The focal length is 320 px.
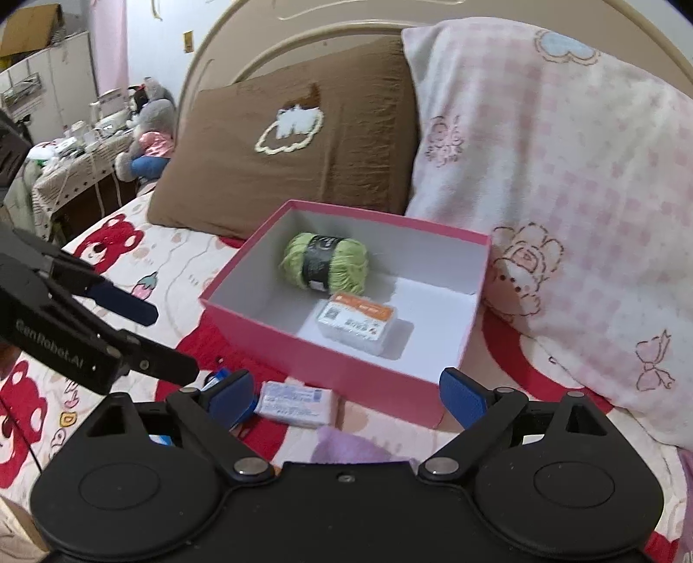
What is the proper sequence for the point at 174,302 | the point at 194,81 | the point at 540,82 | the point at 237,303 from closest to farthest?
the point at 540,82 < the point at 237,303 < the point at 174,302 < the point at 194,81

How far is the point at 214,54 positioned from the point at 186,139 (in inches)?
10.75

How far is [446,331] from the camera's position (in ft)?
1.311

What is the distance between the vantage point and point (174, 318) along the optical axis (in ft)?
1.555

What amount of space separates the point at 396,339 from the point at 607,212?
29.9cm

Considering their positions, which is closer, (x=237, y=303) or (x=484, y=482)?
(x=484, y=482)

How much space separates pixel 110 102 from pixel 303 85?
52.89 inches

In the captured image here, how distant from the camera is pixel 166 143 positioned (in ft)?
3.340

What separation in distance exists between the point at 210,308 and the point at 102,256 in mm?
528

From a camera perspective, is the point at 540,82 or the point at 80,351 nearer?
the point at 80,351

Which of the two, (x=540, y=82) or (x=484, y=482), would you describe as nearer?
(x=484, y=482)

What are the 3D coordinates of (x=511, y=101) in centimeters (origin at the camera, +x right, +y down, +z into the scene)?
(18.3, -21.8, 27.1)

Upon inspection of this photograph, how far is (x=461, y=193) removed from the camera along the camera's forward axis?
36.1 centimetres

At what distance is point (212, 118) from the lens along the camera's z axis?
0.606 meters

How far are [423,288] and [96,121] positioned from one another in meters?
1.659

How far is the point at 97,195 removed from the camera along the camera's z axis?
1.011m

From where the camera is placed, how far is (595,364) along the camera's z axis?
0.294 meters

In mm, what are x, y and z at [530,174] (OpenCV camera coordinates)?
(208, -142, 300)

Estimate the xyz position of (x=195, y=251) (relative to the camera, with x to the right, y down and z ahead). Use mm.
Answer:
(-296, -96, 587)

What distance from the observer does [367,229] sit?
429 mm

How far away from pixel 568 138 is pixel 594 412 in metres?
0.319

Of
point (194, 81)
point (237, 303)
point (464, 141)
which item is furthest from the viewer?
point (194, 81)

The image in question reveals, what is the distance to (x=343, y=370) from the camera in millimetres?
300
